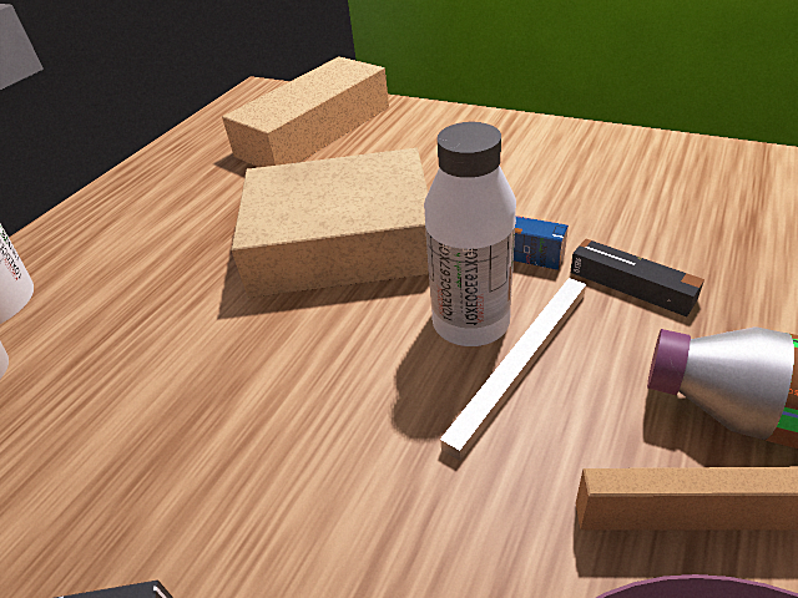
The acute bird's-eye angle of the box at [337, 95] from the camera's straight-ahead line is 44 deg.
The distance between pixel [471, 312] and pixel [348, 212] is 0.111 m.
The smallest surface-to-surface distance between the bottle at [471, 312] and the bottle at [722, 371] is 0.079 m.
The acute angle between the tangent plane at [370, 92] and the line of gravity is 0 deg.
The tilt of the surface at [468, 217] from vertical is 24 deg.
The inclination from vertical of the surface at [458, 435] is 90 deg.
